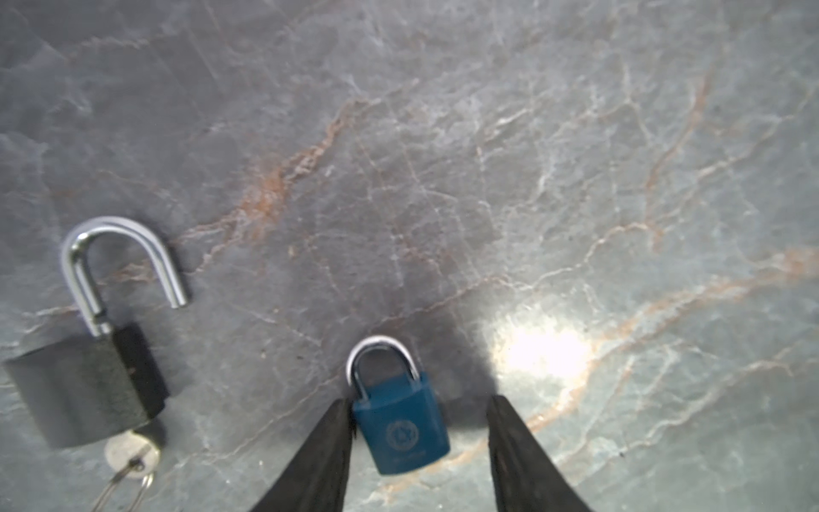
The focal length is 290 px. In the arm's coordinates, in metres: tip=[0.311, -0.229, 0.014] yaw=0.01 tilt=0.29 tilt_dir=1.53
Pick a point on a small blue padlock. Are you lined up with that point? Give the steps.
Small blue padlock: at (401, 426)
Where the gripper would land: (412, 418)
Offset right in the image ≈ -0.003 m
Offset up in the image ≈ 0.002 m
Image right, in the arm's axes = (cos(yaw), sin(yaw)) = (cos(0.01), sin(0.01)) = (1.000, 0.010)
Image up, in the arm's axes = (-sin(yaw), cos(yaw)) = (-0.010, 1.000)
Move = offset right · image right + offset up · image up = -0.003 · (1.000, 0.010) + 0.002 · (-0.010, 1.000) = (-0.003, 0.002) m
Target = tip + move = (0.311, -0.229) + (-0.003, 0.002) = (0.308, -0.227) m
Length of the move = √((-0.003)² + 0.002²) = 0.004 m
Lined up (within 0.02 m)? 0.004 < 0.02, so yes
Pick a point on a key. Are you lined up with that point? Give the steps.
Key: at (132, 457)
Where the gripper would land: (412, 418)
Offset right in the image ≈ -0.093 m
Offset up in the image ≈ -0.013 m
Image right, in the arm's axes = (cos(yaw), sin(yaw)) = (cos(0.01), sin(0.01)) = (1.000, 0.010)
Image up, in the arm's axes = (-sin(yaw), cos(yaw)) = (-0.010, 1.000)
Move = offset right · image right + offset up · image up = -0.093 · (1.000, 0.010) + (-0.013) · (-0.010, 1.000) = (-0.093, -0.014) m
Target = tip + move = (0.311, -0.229) + (-0.093, -0.014) = (0.218, -0.243) m
Length of the move = √((-0.093)² + (-0.014)²) = 0.094 m
Lined up (within 0.02 m)? 0.094 ≥ 0.02, so no
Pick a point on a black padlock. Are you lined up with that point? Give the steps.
Black padlock: at (84, 389)
Where the gripper would land: (412, 418)
Offset right in the image ≈ -0.097 m
Offset up in the image ≈ 0.014 m
Image right, in the arm's axes = (cos(yaw), sin(yaw)) = (cos(0.01), sin(0.01)) = (1.000, 0.010)
Image up, in the arm's axes = (-sin(yaw), cos(yaw)) = (-0.010, 1.000)
Move = offset right · image right + offset up · image up = -0.097 · (1.000, 0.010) + 0.014 · (-0.010, 1.000) = (-0.097, 0.013) m
Target = tip + move = (0.311, -0.229) + (-0.097, 0.013) = (0.214, -0.216) m
Length of the move = √((-0.097)² + 0.013²) = 0.098 m
Lined up (within 0.02 m)? 0.098 ≥ 0.02, so no
